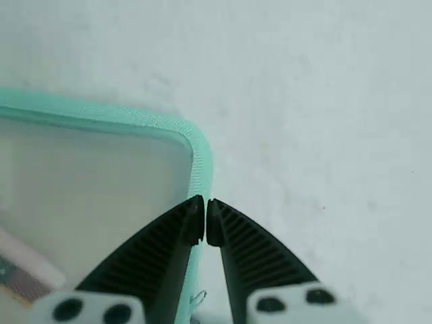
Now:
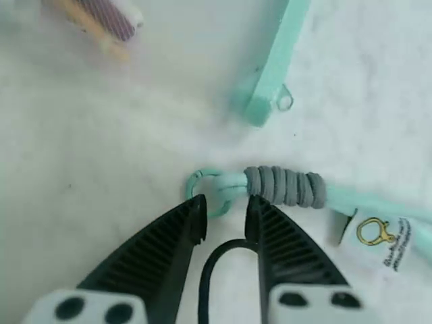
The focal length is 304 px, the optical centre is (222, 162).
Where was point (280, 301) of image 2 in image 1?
on the gripper
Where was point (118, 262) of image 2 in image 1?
on the gripper
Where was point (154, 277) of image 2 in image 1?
on the gripper
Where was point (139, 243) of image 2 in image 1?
on the gripper
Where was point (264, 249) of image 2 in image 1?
on the gripper
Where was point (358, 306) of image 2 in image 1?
on the gripper
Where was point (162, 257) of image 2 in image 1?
on the gripper
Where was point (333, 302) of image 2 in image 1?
on the gripper
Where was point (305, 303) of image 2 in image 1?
on the gripper
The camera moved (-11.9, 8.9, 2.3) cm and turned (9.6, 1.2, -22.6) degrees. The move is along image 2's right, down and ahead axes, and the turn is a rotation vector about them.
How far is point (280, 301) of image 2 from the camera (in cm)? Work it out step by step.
Same point in image 1: it moves with the camera, so can't triangulate
Depth ≈ 7.9 cm
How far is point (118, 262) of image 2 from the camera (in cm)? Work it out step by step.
Same point in image 1: it moves with the camera, so can't triangulate
Depth ≈ 9.3 cm
